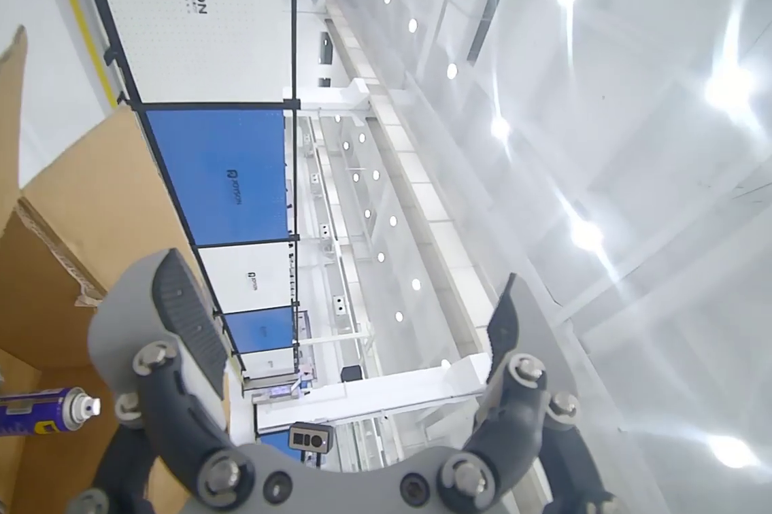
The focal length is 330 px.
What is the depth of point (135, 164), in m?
0.299
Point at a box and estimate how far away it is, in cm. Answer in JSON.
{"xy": [5, 270], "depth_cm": 24.3}
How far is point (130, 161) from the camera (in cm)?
29.2
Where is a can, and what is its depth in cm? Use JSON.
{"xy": [51, 410], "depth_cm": 30.5}
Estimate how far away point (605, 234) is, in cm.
379.4
